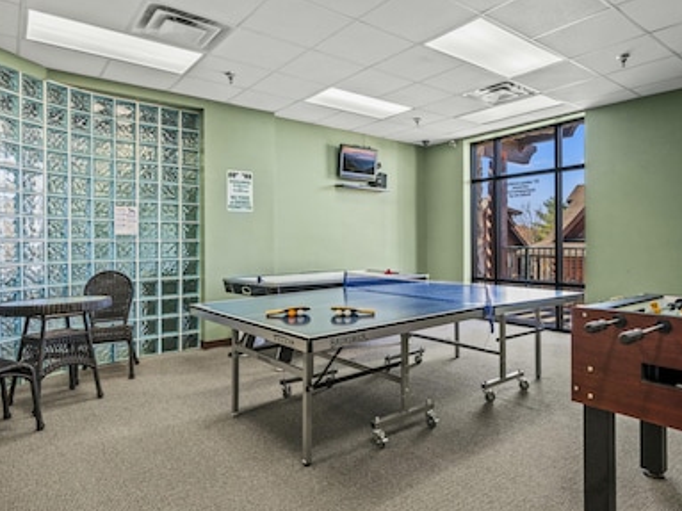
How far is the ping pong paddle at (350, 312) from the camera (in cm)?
285.5
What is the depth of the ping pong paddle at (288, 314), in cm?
283.6
